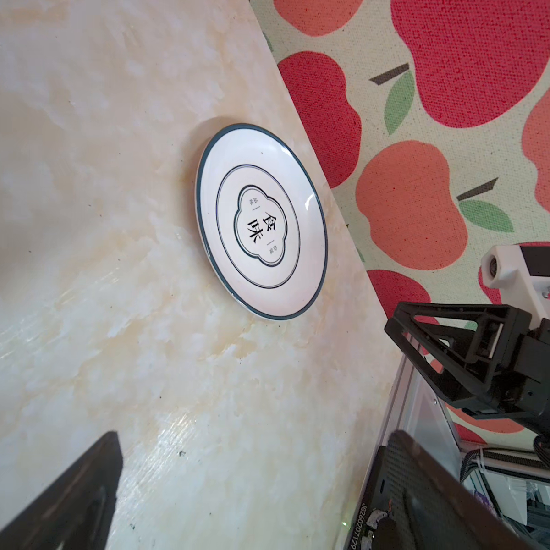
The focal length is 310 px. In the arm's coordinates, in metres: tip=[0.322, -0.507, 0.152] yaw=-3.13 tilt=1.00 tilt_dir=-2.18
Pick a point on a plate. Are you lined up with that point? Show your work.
Plate: at (257, 201)
Going straight down, the gripper lands at: (105, 408)
Error right in the picture ≈ 0.120 m
Error up in the picture ≈ 0.171 m
Picture right, in the arm's axes = (cos(yaw), sin(yaw)) = (cos(-3.13), sin(-3.13)) = (-1.000, -0.012)
Picture up, in the arm's axes = (-sin(yaw), cos(yaw)) = (0.012, -1.000)
Move = error right × picture right + error up × picture up = 0.120 × (-1.000, -0.012) + 0.171 × (0.012, -1.000) = (-0.118, -0.172) m
Goal = tip + move = (0.322, -0.507) + (-0.118, -0.172) = (0.204, -0.679) m
Length of the move = √((-0.118)² + (-0.172)²) = 0.209 m
Lined up (within 0.02 m)? 0.209 ≥ 0.02, so no
